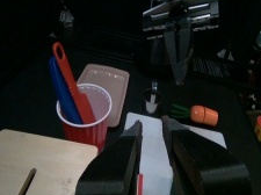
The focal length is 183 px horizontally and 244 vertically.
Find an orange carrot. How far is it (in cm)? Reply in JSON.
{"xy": [203, 114], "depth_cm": 47.1}
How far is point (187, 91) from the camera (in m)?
0.57
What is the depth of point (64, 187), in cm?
21.1
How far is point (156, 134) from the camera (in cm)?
43.4
